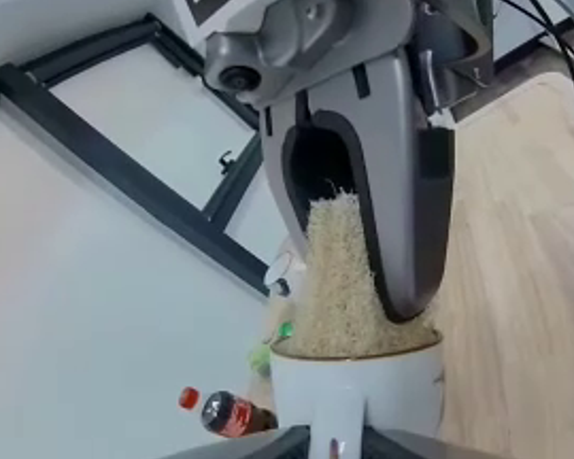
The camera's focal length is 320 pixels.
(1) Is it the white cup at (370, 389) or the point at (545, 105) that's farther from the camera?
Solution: the point at (545, 105)
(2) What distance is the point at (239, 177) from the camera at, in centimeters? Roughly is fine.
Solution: 136cm
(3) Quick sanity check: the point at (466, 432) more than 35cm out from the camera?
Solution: no
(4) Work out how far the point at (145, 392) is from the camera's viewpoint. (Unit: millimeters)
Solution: 774mm
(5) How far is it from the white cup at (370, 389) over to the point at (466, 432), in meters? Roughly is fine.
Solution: 0.23m
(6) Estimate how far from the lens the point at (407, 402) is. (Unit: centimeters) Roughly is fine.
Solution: 11cm
